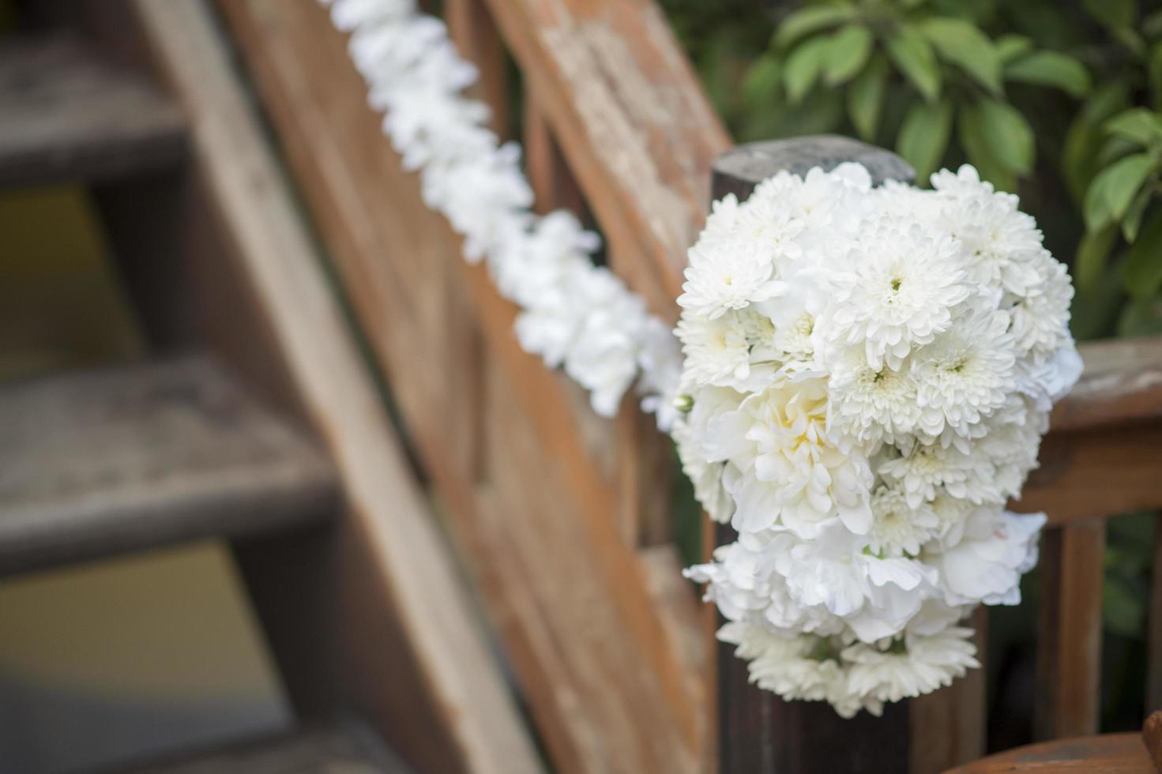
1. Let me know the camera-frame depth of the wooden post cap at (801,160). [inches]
It's 38.9 inches away.
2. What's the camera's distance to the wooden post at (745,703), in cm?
That's 102.5 centimetres.
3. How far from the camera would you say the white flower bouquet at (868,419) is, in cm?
About 86.6 centimetres from the camera.
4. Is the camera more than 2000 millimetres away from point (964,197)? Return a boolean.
False
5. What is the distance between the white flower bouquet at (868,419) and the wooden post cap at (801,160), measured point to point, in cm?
It comes to 18.5 centimetres.
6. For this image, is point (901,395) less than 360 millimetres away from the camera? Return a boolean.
False
